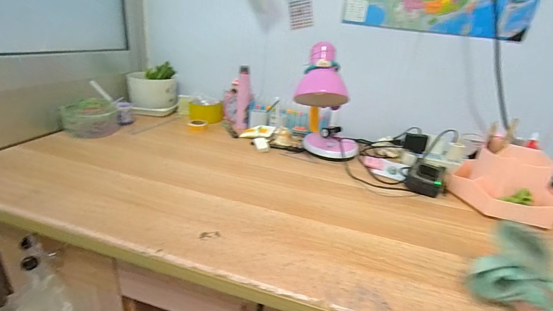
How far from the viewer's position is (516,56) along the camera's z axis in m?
0.837

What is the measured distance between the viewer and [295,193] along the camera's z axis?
21.51 inches

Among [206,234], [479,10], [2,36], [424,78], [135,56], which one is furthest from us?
[135,56]

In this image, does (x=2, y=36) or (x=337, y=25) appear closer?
(x=2, y=36)

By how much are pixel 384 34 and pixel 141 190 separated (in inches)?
26.85

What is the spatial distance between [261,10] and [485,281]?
0.769 m

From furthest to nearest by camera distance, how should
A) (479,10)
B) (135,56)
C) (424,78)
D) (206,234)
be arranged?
1. (135,56)
2. (424,78)
3. (479,10)
4. (206,234)

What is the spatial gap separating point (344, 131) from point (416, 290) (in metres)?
0.535

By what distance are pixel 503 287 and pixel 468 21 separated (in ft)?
2.019

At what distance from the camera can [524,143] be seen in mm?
547

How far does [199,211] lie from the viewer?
46.1cm

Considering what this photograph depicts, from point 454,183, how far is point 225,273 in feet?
1.680

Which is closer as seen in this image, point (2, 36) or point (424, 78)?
point (2, 36)

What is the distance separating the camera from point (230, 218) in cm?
45.0

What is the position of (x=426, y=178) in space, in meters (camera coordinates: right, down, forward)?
(0.312, 0.048, 0.586)

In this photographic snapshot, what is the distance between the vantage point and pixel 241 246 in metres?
0.400

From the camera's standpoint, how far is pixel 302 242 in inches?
16.49

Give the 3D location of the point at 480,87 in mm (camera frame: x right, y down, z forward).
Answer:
(514, -171, 709)

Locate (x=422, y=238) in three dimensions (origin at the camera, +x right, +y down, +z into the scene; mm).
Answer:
(238, 135, 461)

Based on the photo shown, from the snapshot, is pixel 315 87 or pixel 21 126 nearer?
pixel 315 87

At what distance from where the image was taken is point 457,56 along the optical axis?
0.711 meters

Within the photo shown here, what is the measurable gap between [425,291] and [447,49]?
617 mm

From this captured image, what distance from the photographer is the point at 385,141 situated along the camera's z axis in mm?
762
